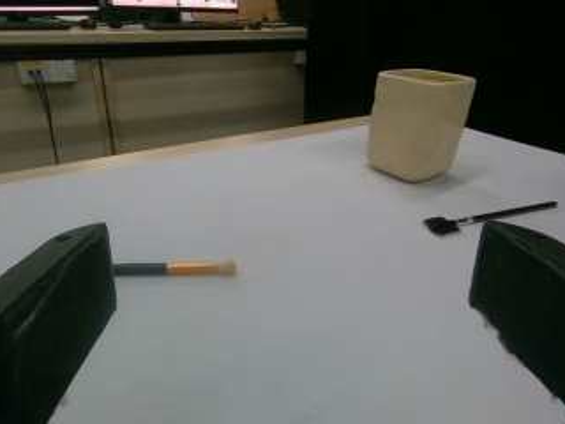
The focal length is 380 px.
the camera and the cream square cup at (419,124) more than 0.9 metres apart?
No

Estimate how far from the lens the spot at pixel (355,299) is. (Unit: metres) Tell me briefly.
0.262 metres, roughly.

Estimate depth: the orange ferrule at (173,267). (Unit: metres) Tell me briefly.
The depth is 0.269 metres.

Distance between the orange ferrule at (173,267) and the cream square cup at (419,124) please
(Unit: metres) Tell me briefly.
Somewhere around 0.290 metres.

The spot at pixel (415,143) to the spot at pixel (308,373), how far in metres? Tell me briefly.
Somewhere around 0.293 metres.

